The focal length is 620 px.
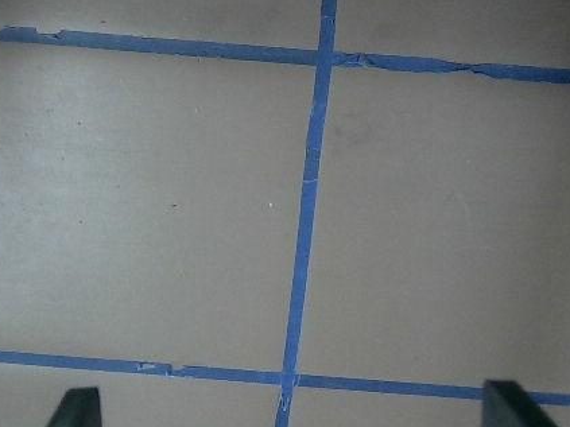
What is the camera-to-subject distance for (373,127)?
42.5cm

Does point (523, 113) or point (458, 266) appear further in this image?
point (458, 266)

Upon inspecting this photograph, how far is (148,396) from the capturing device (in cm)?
48.1

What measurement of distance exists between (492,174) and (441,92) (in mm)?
69

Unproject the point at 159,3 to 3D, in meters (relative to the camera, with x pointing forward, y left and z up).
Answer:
(0.393, 0.081, 0.137)

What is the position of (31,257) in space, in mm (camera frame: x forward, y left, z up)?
(443, 183, -32)

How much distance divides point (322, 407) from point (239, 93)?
0.25 meters

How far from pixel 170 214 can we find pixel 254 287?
8.1 centimetres

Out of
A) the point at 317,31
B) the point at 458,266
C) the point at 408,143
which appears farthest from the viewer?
the point at 458,266

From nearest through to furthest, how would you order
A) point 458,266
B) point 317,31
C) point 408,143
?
point 317,31 < point 408,143 < point 458,266

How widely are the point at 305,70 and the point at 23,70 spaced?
0.619 ft

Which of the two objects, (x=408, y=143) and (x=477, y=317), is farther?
(x=477, y=317)

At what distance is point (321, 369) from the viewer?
0.48 meters

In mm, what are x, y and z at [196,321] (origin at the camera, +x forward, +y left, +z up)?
(463, 66, -79)

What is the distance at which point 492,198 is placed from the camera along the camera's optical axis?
44.4 cm

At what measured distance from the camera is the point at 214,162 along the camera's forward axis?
0.43 meters

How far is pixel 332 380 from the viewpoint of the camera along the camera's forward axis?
0.48 m

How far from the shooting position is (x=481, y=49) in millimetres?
412

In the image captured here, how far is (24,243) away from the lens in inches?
17.29

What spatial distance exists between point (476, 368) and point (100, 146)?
32.0 centimetres

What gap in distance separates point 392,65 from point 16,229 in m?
0.29

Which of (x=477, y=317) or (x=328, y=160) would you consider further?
(x=477, y=317)

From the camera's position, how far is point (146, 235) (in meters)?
0.44
